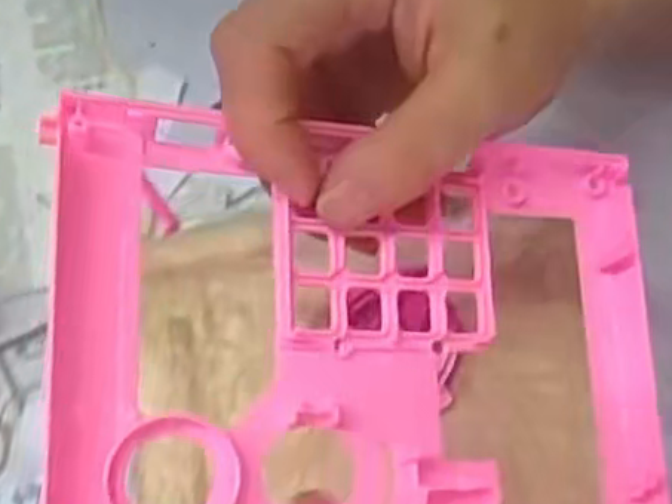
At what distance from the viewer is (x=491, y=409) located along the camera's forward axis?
0.348m

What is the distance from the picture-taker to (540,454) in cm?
34.3

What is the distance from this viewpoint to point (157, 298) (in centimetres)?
37.1

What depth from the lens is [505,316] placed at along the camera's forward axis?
357 millimetres

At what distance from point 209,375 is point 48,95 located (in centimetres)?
15.1

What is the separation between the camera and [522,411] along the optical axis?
1.140ft

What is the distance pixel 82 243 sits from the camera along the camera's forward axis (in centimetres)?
24.7

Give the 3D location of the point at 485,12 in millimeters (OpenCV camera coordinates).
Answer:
(42, -64, 258)

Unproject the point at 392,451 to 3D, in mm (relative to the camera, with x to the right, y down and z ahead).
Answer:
(16, 54, 257)

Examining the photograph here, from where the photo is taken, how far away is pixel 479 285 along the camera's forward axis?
270 mm

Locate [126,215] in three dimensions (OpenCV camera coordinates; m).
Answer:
(-0.052, -0.009, 0.255)

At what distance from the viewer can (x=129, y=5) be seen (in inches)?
17.52

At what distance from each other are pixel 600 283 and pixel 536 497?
0.315 feet

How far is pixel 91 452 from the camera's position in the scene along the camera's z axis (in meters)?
0.230
